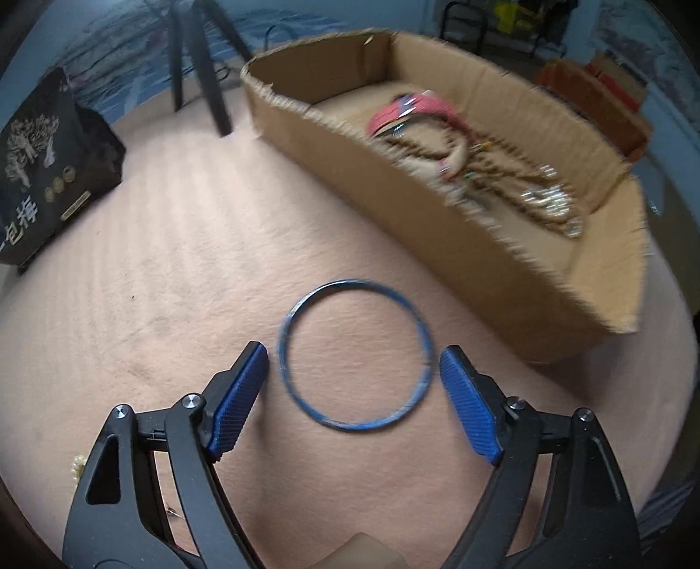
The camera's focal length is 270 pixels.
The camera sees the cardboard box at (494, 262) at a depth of 3.3 inches.
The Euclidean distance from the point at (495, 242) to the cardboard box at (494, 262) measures 0.4 inches.
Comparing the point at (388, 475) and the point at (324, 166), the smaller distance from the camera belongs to the point at (388, 475).
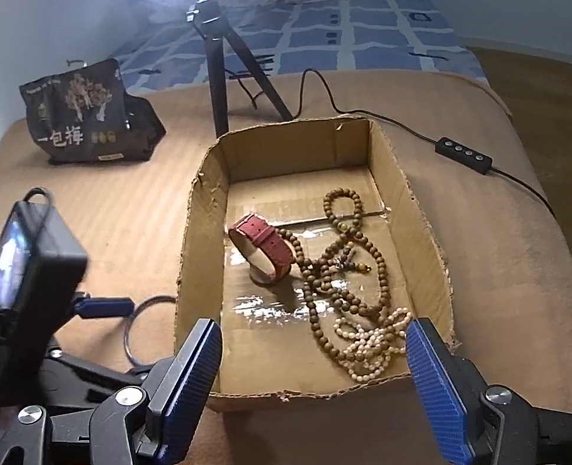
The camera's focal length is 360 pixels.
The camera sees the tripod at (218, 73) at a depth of 15.3 inches.
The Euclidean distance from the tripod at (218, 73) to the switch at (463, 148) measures 11.7 inches.
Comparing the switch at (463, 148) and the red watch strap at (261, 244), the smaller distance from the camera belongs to the red watch strap.
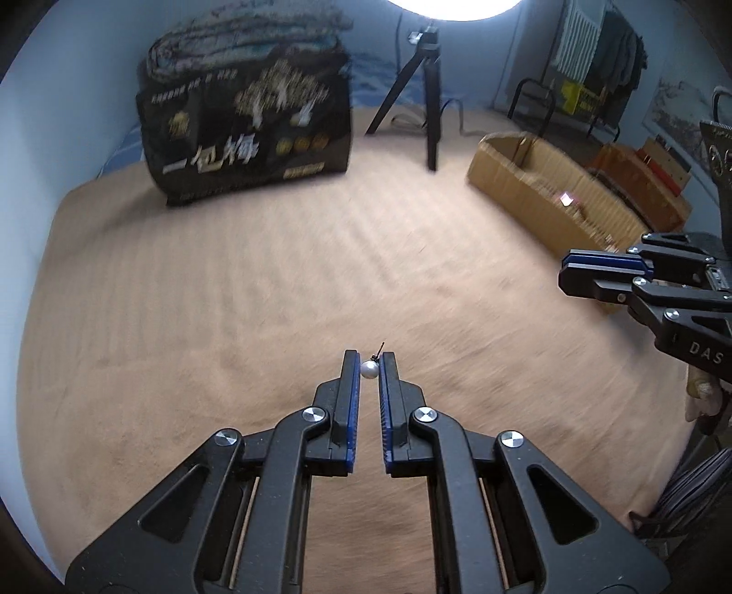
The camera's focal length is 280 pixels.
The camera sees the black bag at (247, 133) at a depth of 9.7 inches.
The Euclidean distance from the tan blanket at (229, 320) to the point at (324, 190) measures 7.0 inches.
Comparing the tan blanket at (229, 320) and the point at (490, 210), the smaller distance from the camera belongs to the tan blanket at (229, 320).
